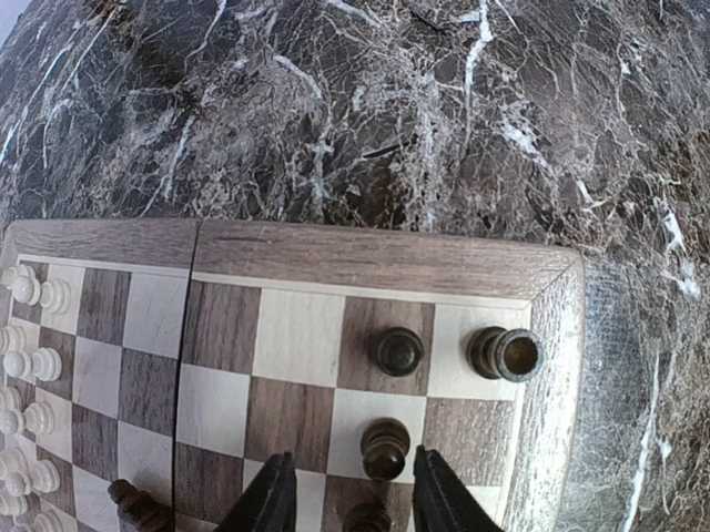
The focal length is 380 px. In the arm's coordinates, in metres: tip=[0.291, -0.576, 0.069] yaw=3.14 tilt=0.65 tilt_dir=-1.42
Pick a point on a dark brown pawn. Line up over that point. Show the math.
Dark brown pawn: at (366, 518)
Going straight down, the gripper lands at: (356, 466)
Offset right in the picture ≈ 0.002 m
Offset up in the picture ≈ -0.023 m
Picture right, in the arm's axes = (cos(yaw), sin(yaw)) = (cos(3.14), sin(3.14)) = (-1.000, 0.002)
Picture up, in the arm's axes = (-sin(yaw), cos(yaw)) = (-0.002, -1.000)
Move = offset right × picture right + offset up × picture up = 0.002 × (-1.000, 0.002) + (-0.023) × (-0.002, -1.000) = (-0.002, 0.023) m
New position = tip + move = (0.291, -0.576) + (-0.002, 0.023) = (0.289, -0.553) m
Distance to move = √((-0.002)² + 0.023²) = 0.023 m
Already lined up (within 0.02 m)? 0.023 ≥ 0.02, so no
